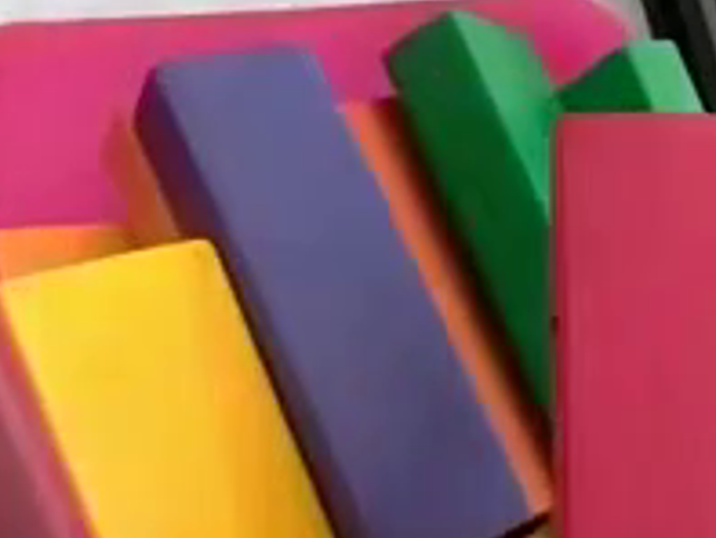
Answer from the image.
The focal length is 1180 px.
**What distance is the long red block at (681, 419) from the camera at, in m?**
Roughly 0.105 m from the viewpoint.

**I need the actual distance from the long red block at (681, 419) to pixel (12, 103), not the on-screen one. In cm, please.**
It's about 9.8 cm.

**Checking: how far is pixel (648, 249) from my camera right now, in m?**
The camera is 0.122 m from pixel (648, 249).

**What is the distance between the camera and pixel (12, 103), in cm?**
Around 16.3 cm.

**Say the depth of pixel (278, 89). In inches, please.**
Around 6.8 in.

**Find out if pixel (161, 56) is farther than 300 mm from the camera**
No.

